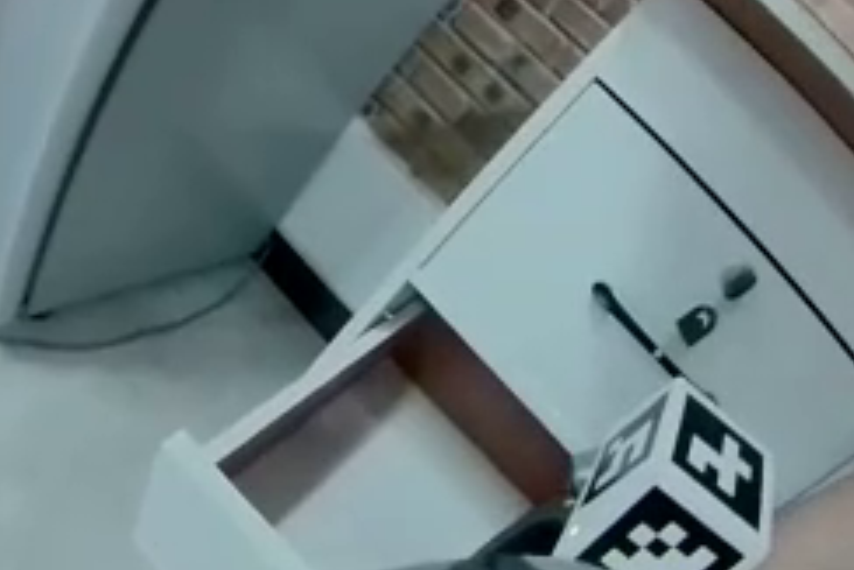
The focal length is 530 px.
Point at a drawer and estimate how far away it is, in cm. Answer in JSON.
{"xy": [596, 204], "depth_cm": 33.4}
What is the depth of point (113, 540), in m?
0.520
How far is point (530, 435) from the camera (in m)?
0.527
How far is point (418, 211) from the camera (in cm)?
94.9
